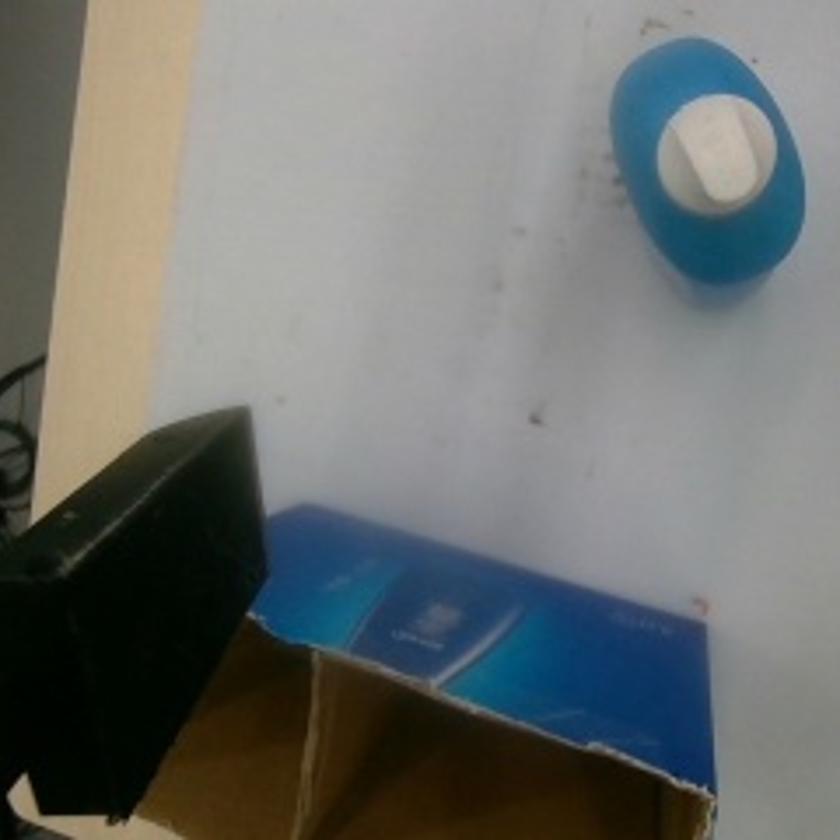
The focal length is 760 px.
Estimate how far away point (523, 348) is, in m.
0.423
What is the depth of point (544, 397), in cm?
42.4
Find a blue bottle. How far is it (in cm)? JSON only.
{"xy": [705, 145], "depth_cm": 20.5}
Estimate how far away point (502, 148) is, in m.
0.414
